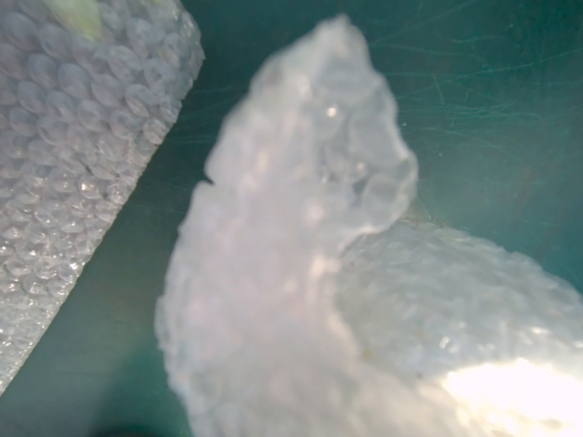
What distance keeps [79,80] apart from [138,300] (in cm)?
10.0

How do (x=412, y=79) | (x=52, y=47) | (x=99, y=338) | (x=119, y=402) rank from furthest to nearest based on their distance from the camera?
1. (x=119, y=402)
2. (x=99, y=338)
3. (x=412, y=79)
4. (x=52, y=47)

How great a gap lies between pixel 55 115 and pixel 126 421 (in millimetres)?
184

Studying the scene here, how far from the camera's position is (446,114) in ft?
0.421

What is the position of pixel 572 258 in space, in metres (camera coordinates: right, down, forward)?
(0.191, 0.025, 0.184)

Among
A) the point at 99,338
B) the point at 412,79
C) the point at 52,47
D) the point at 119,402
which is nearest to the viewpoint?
the point at 52,47

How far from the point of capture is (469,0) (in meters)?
0.111

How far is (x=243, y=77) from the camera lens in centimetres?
10.7

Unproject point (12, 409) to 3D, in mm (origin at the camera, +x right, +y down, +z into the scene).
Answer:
(-171, 109, 151)

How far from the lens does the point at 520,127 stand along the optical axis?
0.452 ft

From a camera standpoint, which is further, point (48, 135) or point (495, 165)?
point (495, 165)

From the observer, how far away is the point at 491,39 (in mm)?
119

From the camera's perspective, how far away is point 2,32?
82 mm

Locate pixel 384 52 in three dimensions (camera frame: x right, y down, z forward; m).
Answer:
(0.039, -0.066, 0.113)

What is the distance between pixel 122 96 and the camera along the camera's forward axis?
0.096 meters

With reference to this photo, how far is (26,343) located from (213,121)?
152mm

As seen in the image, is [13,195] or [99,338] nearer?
[13,195]

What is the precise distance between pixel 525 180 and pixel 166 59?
190 millimetres

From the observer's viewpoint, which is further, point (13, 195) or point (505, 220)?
point (505, 220)

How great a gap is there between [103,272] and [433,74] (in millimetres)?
181

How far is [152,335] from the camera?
0.148 m

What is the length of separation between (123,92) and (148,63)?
0.54 inches

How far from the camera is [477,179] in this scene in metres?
0.146
